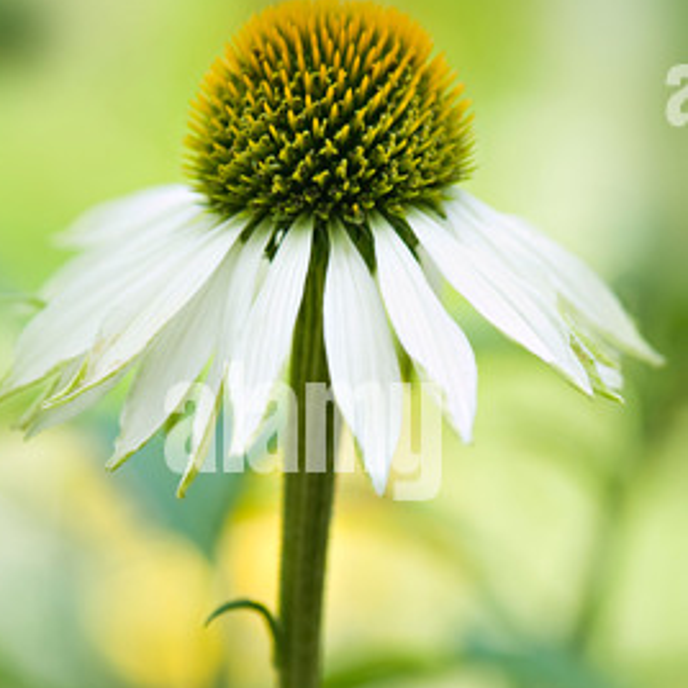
more distant: the white coneflower flower seen at (263, 222) or the blurred yellow flower seen at (157, 619): the blurred yellow flower
viewer distance to the drooping white petal seen at (363, 358): 8.4 inches
depth to the flower center disc seen at (327, 116): 9.2 inches
the flower stem seen at (299, 645) distance from lens: 9.1 inches
3D dist the flower center disc seen at (327, 116) to the drooping white petal seen at (363, 358): 1.5 inches
point (278, 178) distance from viewpoint: 8.9 inches
lens-to-point (188, 345) distance: 8.7 inches
